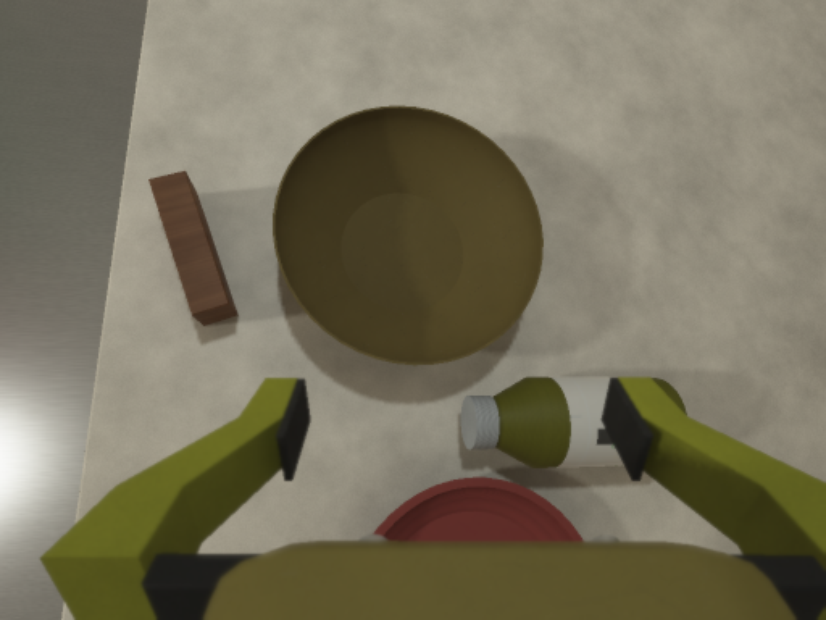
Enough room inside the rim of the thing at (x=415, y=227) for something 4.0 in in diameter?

Yes

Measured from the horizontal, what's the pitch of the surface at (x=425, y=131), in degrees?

55

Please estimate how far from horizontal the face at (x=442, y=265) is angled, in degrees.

0

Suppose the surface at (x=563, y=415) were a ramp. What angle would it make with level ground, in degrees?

7

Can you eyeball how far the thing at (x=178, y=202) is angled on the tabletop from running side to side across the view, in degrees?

68

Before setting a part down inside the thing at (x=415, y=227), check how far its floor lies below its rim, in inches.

1.5

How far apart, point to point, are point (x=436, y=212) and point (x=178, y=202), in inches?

6.1

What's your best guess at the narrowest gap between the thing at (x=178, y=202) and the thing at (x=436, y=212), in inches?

1.3

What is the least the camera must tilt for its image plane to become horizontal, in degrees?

17

